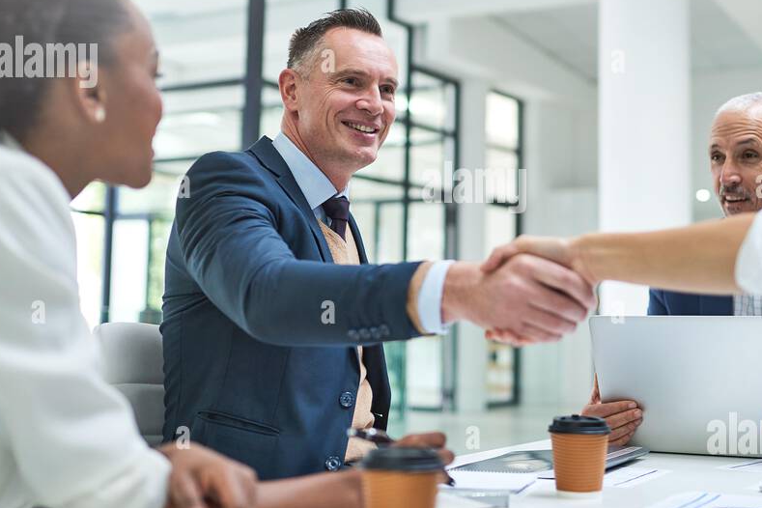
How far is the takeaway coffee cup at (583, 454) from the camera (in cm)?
147.8
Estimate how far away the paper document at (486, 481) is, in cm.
161.5
